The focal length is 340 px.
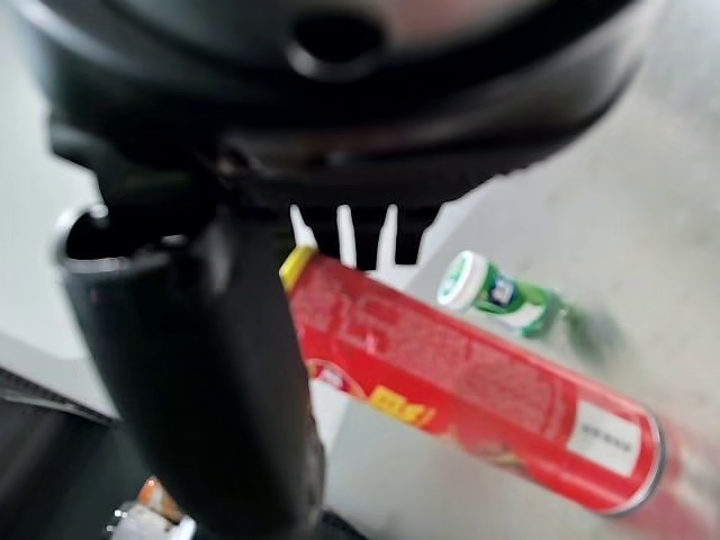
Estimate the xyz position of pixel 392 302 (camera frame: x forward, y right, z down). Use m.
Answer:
(0.148, 0.014, 0.009)

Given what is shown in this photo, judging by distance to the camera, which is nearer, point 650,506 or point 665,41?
point 650,506

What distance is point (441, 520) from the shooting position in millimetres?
330

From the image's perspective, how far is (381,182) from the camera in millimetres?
61

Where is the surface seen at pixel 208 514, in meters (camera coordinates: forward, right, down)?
(0.072, -0.032, 0.049)

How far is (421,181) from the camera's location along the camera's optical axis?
0.062 meters

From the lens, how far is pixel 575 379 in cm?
15.1

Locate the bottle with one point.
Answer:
[500,295]

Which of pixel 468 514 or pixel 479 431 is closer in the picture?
pixel 479 431

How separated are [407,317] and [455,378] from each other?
3.2 centimetres

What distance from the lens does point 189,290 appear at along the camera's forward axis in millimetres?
54

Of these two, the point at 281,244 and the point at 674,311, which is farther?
the point at 674,311

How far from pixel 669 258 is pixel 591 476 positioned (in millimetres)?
144

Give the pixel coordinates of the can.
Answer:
(473,377)

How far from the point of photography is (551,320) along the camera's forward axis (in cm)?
27.1

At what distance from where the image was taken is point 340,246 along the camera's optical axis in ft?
0.518

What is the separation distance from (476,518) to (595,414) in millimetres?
195

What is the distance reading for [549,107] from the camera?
47mm

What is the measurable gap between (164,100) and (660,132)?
0.348 metres
